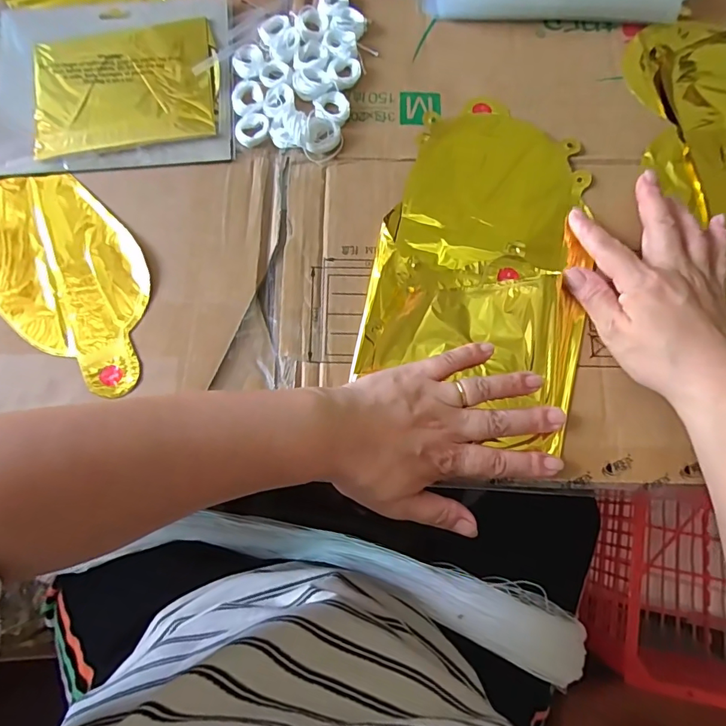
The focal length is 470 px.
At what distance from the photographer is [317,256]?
0.358 metres

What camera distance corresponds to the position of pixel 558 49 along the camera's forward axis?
408 millimetres

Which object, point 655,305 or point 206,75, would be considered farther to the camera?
point 206,75

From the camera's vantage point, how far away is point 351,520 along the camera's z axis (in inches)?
40.23

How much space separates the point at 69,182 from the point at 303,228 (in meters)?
0.193

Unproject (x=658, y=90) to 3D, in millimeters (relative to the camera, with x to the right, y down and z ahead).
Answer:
(243, -225, 389)

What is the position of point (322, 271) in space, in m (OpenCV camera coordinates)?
(-0.031, -0.069, 0.355)

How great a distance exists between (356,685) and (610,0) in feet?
1.873

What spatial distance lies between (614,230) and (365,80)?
237 mm

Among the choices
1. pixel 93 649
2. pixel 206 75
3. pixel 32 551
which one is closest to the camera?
pixel 32 551

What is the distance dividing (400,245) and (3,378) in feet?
0.992

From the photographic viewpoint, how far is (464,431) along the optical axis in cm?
30.7

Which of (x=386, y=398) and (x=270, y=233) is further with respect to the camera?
(x=270, y=233)

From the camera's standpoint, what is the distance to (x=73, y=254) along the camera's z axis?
35.5 centimetres

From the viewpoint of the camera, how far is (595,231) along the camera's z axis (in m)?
0.341

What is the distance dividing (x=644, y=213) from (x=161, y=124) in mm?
378

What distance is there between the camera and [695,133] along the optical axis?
37.4 centimetres

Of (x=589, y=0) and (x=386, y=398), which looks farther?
(x=589, y=0)

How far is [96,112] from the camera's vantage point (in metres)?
0.384

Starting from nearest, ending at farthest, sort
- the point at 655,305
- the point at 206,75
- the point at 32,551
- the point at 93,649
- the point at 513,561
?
1. the point at 32,551
2. the point at 655,305
3. the point at 206,75
4. the point at 93,649
5. the point at 513,561

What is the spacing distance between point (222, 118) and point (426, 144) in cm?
16.8

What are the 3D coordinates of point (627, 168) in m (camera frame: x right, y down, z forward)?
(0.207, -0.152, 0.369)

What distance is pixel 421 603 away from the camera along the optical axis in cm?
45.1
